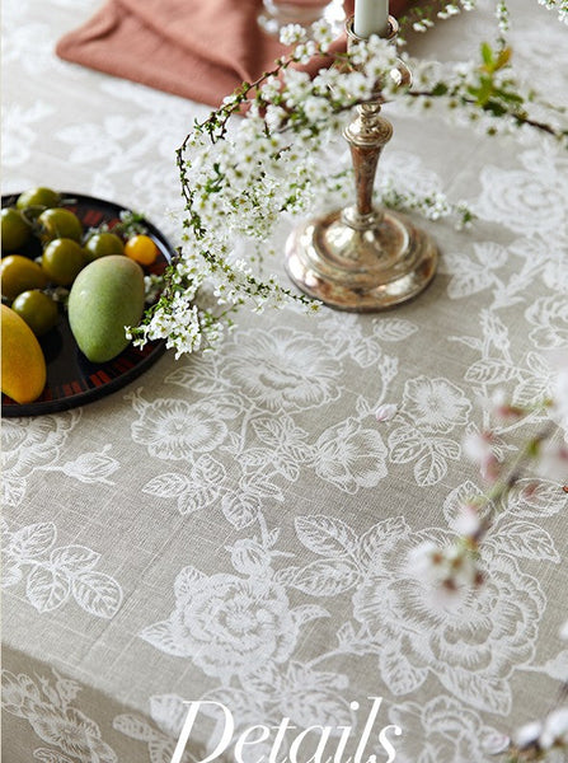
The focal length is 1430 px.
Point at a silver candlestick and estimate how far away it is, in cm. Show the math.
Pixel: (362, 230)
Endpoints: (355, 309), (390, 17)
Size in pixels = sqrt((390 - 355)^2 + (309 - 17)^2) = 294 px
Physical size: about 19.5 cm
Distance = focal length * physical size / size in pixels = 1430 * 19.5 / 294 = 94.8 cm
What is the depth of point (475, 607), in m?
0.79
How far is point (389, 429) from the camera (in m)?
0.87
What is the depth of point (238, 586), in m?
0.81
